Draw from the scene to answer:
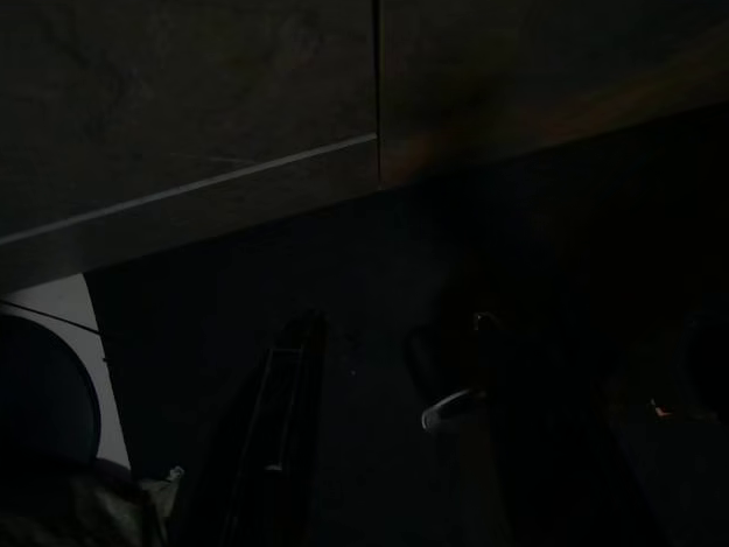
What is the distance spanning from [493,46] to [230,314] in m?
0.55

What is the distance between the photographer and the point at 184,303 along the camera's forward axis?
2.334 feet

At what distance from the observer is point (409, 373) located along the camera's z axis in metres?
0.71

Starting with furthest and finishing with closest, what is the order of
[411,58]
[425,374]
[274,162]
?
[425,374]
[274,162]
[411,58]

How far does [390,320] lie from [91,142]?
0.50 meters

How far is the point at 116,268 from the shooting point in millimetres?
717

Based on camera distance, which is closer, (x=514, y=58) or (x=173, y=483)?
(x=514, y=58)

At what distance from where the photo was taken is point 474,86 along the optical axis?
332 millimetres

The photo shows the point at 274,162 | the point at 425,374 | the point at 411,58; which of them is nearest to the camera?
the point at 411,58

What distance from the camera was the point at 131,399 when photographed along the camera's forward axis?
72.8 centimetres

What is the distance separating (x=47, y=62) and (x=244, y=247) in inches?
21.07

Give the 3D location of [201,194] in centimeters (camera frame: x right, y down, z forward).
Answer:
(-14.5, -7.0, 42.2)

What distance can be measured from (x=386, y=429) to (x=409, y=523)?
0.462ft

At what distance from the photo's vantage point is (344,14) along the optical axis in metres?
0.20

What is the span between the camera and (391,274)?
2.296 ft

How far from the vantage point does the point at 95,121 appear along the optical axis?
0.764ft

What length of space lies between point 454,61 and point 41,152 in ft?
0.76

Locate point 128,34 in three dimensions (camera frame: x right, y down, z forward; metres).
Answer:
(-0.087, -0.088, 0.176)

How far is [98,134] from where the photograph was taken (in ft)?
0.81

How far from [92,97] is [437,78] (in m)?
0.19

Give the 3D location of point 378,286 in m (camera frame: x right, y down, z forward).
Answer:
(0.020, 0.018, 0.702)

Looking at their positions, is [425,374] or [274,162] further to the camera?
[425,374]

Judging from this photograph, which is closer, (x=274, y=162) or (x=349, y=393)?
(x=274, y=162)
